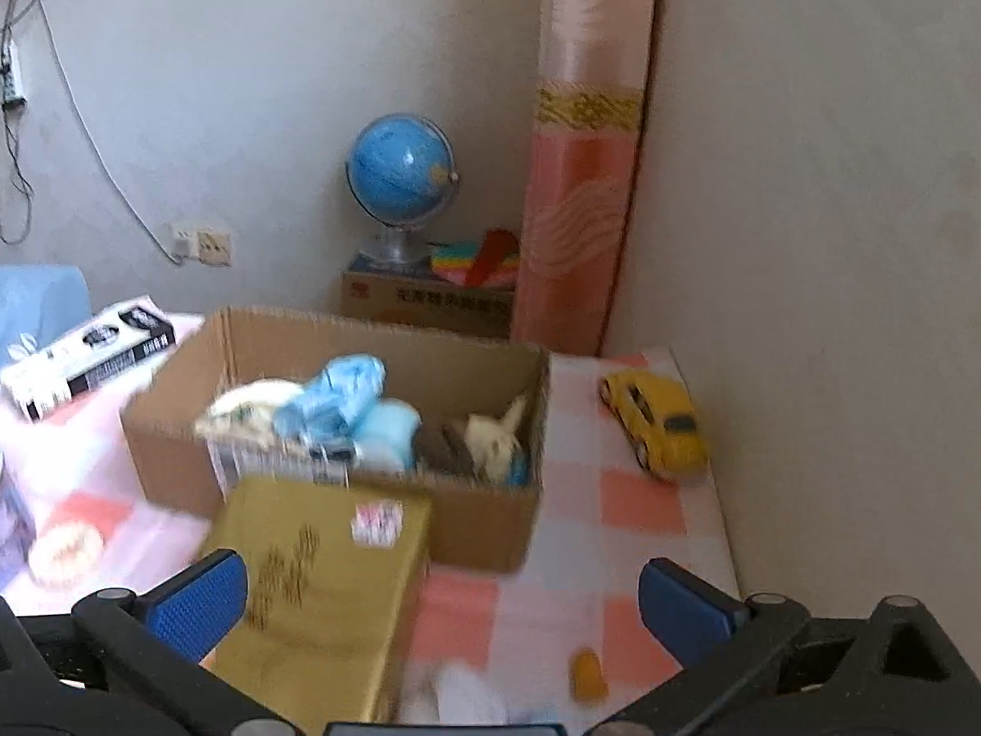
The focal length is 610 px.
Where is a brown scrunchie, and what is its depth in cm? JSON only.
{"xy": [438, 447], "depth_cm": 34.1}
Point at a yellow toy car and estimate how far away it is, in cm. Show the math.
Location: (659, 430)
Endpoints: (627, 441), (691, 400)
Span in pixels = sqrt((691 - 627)**2 + (441 - 400)**2) = 76 px
True span ~ 5.3 cm
Depth = focal length * true span / span in pixels = 610 * 5.3 / 76 = 42.5 cm
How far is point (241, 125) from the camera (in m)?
1.195
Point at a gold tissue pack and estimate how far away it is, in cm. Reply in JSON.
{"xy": [319, 594], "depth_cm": 22.9}
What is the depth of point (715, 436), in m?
0.410
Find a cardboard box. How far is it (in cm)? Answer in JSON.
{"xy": [483, 529], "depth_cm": 29.6}
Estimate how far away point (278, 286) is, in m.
1.410
